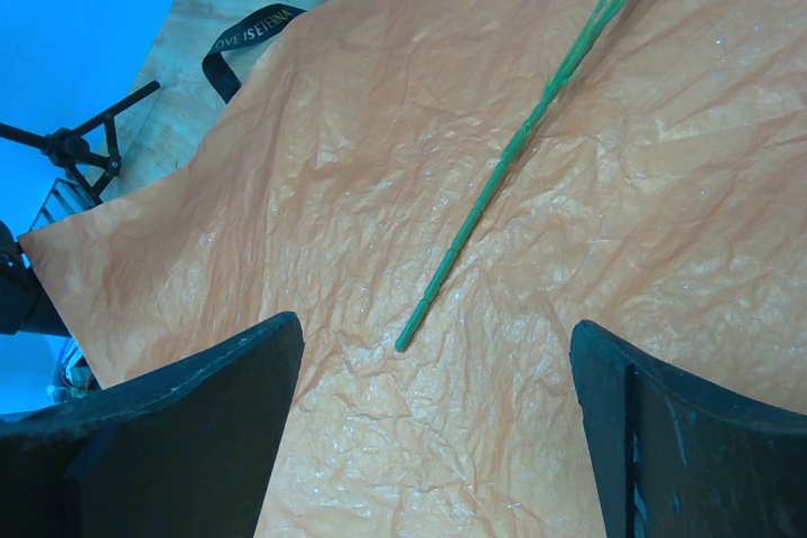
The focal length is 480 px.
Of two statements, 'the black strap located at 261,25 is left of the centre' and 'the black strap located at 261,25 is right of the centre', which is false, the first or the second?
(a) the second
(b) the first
a
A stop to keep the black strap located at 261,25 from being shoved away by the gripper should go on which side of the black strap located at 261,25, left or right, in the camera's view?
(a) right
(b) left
b
